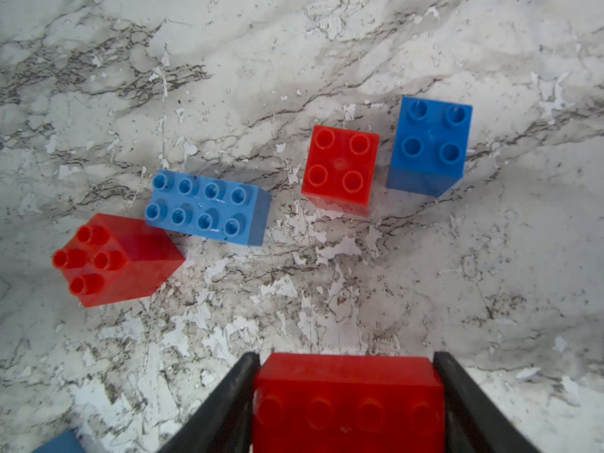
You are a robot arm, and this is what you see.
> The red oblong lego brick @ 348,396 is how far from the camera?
2.6 inches.
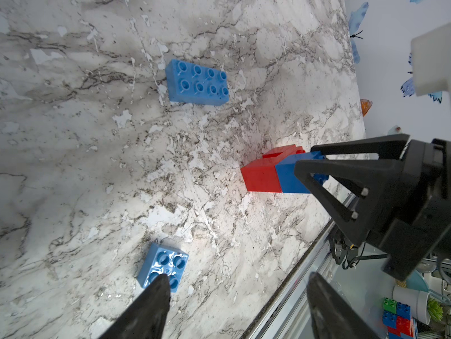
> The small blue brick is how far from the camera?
6.4 inches.
